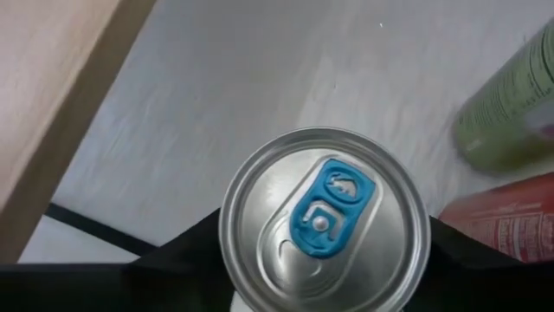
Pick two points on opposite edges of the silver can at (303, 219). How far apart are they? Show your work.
Physical size: about 5.2 cm
Opposite edges: (220, 219), (428, 219)
Size in pixels = 428 - 220 = 208 px
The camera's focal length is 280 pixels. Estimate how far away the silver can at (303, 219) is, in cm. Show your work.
Depth = focal length * physical size / size in pixels = 280 * 5.2 / 208 = 7.0 cm
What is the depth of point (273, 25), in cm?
25.7
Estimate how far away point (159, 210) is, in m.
0.225
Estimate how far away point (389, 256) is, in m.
0.068
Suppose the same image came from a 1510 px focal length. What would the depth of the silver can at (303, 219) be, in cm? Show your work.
Depth = focal length * physical size / size in pixels = 1510 * 5.2 / 208 = 37.8 cm
